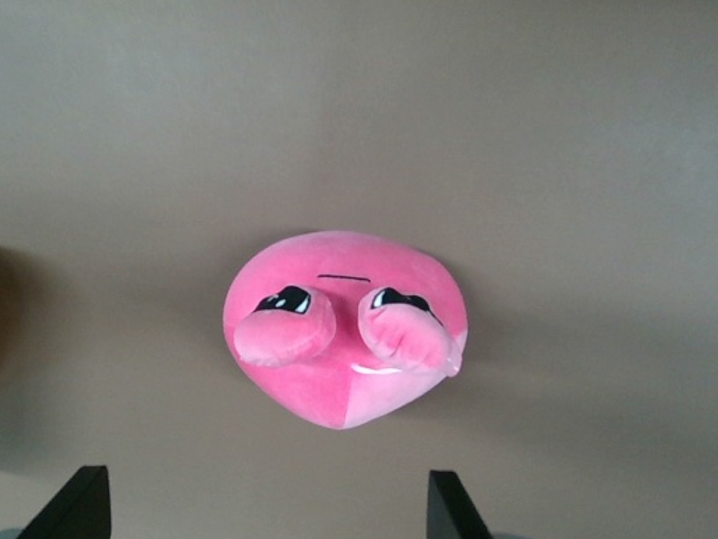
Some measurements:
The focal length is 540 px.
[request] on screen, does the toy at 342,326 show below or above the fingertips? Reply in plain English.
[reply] The toy at 342,326 appears above the fingertips in the picture.
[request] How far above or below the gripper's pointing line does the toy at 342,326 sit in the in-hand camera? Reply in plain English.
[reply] The TCP, moving up or down in the tool frame to center on the toy at 342,326, needs to go 1.6 centimetres up.
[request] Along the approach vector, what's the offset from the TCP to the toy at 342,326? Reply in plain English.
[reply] The gripper's remaining advance to be level with the toy at 342,326 is 16.7 centimetres.
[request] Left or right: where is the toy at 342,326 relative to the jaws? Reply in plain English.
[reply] From the hand's current position, the toy at 342,326 is to the right.
